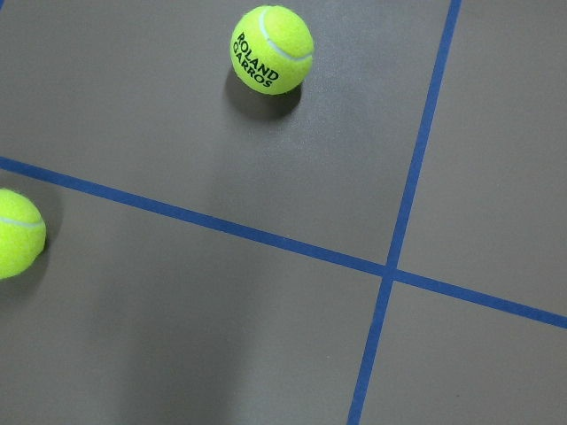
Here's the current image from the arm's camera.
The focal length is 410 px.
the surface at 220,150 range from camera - 36.0cm
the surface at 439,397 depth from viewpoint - 34.8cm
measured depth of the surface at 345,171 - 36.5cm
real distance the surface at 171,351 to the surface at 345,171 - 21.4cm
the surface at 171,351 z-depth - 33.7cm
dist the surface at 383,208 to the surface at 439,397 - 16.8cm
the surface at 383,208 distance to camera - 36.3cm
